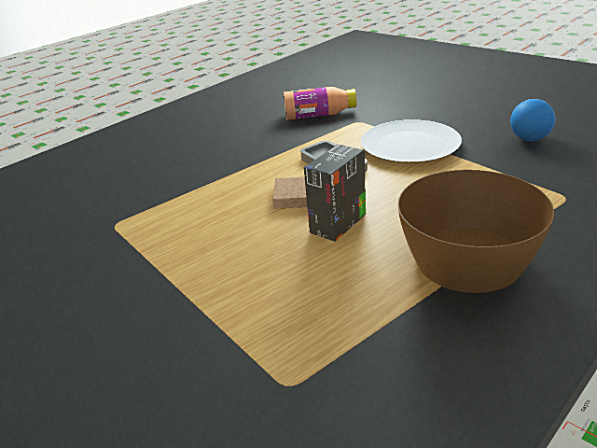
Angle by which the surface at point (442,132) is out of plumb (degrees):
69 degrees
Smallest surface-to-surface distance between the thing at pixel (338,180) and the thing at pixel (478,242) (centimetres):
6.5 centimeters
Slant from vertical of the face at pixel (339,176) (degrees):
1 degree
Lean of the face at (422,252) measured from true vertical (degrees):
16 degrees
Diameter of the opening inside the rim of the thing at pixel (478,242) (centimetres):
14.3 centimeters
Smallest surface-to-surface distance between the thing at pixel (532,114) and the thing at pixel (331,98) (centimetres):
24.4 centimeters
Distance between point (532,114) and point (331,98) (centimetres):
30.6 centimeters
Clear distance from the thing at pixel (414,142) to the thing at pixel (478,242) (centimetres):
14.4 centimeters
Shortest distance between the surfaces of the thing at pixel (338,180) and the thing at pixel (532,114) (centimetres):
27.4 centimeters
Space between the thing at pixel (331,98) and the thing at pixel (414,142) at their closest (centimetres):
8.1 centimeters
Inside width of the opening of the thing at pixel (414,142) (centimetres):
13.9 centimeters
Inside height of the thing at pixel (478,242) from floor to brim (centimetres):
6.2 centimeters
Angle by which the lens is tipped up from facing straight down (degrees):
58 degrees
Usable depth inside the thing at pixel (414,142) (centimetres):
0.9 centimeters
